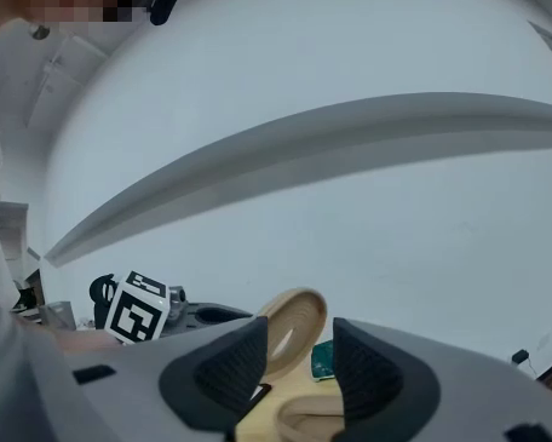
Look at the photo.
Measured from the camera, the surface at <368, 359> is 6.6 cm away.
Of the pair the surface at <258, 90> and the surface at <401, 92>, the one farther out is the surface at <258, 90>.
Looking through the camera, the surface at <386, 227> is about 53.3 cm away.
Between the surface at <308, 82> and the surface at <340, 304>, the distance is 71.8 cm.
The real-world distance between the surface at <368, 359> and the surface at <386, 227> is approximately 56.8 cm.
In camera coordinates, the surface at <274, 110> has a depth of 49.3 cm.
